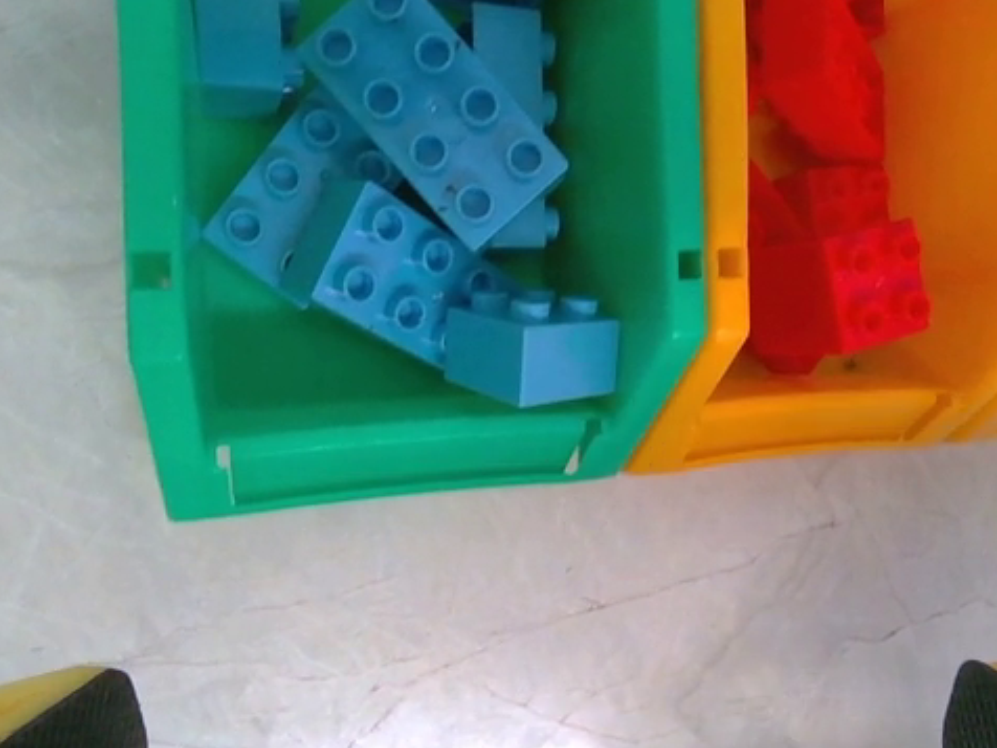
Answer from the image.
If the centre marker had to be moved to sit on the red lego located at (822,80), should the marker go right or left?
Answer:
Right.
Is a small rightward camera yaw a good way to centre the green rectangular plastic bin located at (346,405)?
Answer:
No.
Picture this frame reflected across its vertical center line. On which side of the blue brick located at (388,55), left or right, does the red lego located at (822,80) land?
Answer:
Left.
